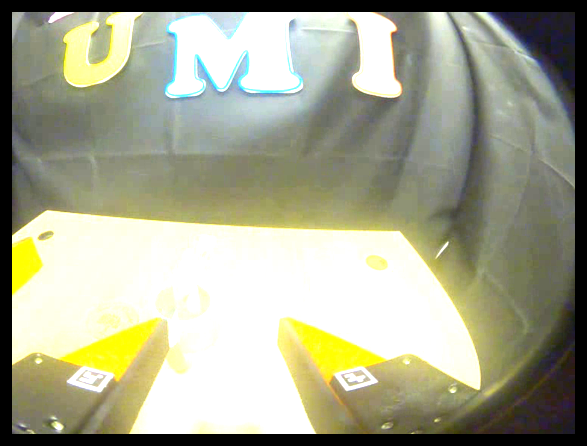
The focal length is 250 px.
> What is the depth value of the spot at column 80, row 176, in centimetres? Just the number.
53.0
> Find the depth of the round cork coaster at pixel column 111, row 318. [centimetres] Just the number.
25.6
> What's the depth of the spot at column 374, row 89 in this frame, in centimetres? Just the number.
48.0
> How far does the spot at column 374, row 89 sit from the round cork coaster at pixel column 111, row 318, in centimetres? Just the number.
74.2
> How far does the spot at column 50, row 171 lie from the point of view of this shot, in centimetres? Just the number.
50.1
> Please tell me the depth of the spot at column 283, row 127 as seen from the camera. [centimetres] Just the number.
52.5
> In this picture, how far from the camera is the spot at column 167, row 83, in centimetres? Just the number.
44.7
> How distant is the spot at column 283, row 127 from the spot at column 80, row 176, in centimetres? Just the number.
65.5
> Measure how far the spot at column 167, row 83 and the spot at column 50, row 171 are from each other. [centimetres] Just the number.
57.7
